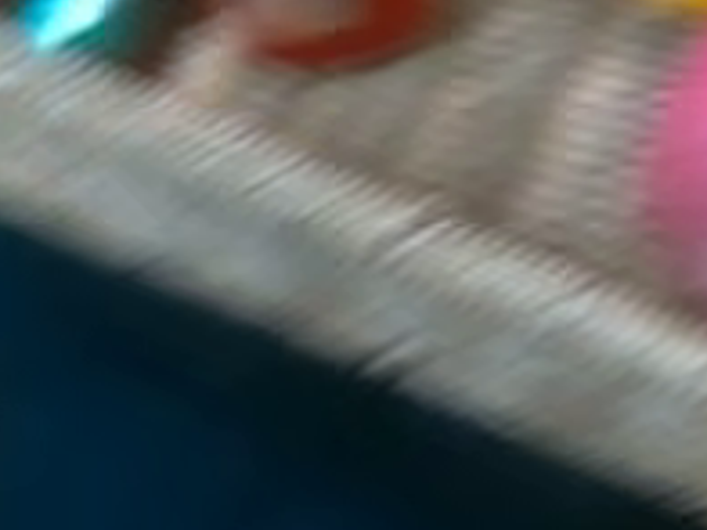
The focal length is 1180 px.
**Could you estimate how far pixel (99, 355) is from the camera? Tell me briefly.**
Roughly 263 mm.

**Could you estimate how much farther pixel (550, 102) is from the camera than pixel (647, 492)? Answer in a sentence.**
Pixel (550, 102) sits 39 mm further back.

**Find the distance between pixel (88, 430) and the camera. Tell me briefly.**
Close to 256 mm.

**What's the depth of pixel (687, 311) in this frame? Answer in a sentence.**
Pixel (687, 311) sits about 250 mm away.

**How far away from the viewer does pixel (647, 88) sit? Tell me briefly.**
Roughly 280 mm from the viewpoint.

